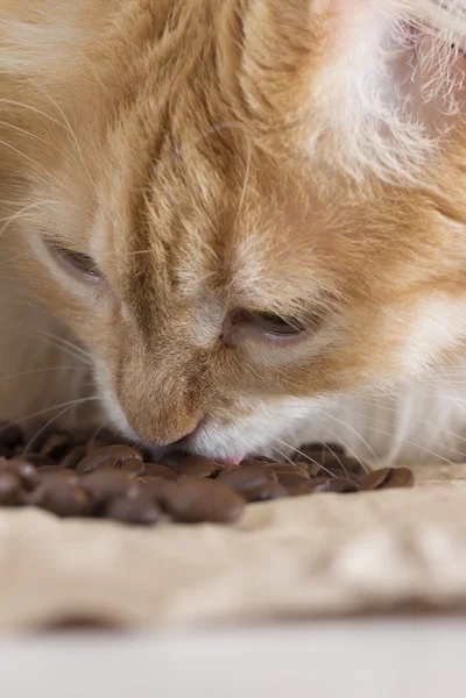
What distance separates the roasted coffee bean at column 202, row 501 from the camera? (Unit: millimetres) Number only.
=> 180
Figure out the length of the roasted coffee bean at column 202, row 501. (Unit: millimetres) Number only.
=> 12
